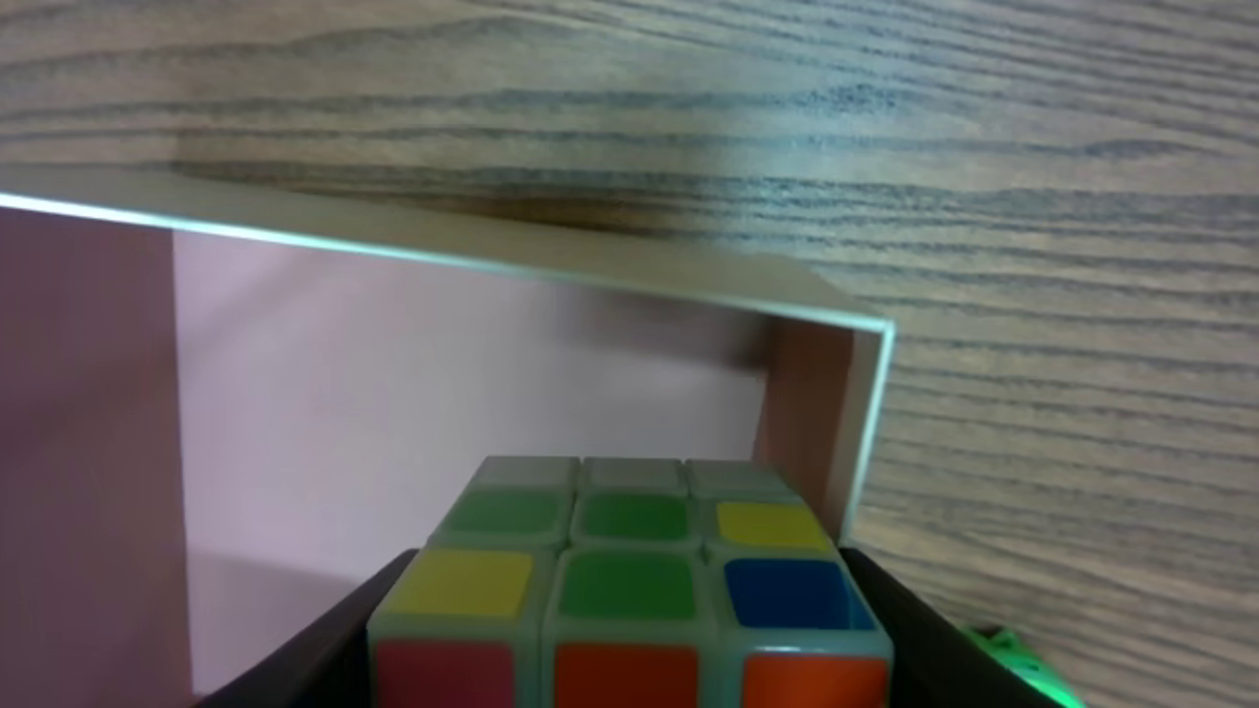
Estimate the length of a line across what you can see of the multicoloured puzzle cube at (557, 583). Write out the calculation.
Real size ≈ 5.2 cm
Edge pixels: (398, 583), (852, 583)
Size in the image = 852 − 398 = 454 px
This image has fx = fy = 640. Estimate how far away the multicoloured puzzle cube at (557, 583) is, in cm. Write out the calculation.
Depth = focal length × real size ÷ size in the image = 640 × 5.2 ÷ 454 = 7.3 cm
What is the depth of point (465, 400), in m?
0.198
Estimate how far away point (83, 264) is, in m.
0.161
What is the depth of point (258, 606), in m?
0.223
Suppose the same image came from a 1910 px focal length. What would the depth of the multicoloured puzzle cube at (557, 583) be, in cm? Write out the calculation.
Depth = focal length × real size ÷ size in the image = 1910 × 5.2 ÷ 454 = 21.9 cm
